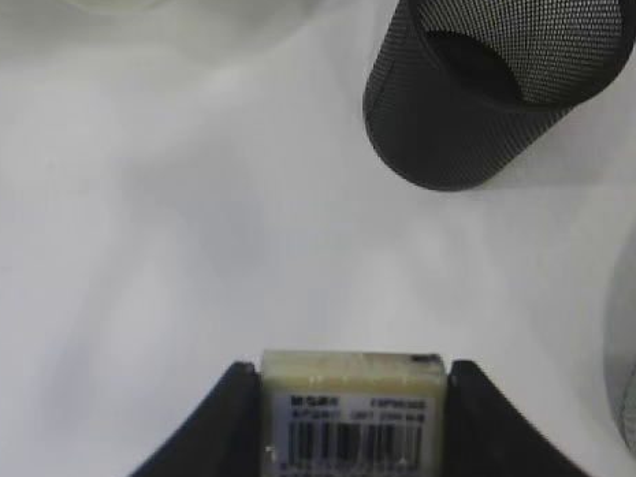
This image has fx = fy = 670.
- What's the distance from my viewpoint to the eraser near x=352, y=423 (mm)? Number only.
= 112
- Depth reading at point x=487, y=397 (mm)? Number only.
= 100
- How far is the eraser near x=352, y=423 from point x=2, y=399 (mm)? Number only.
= 220
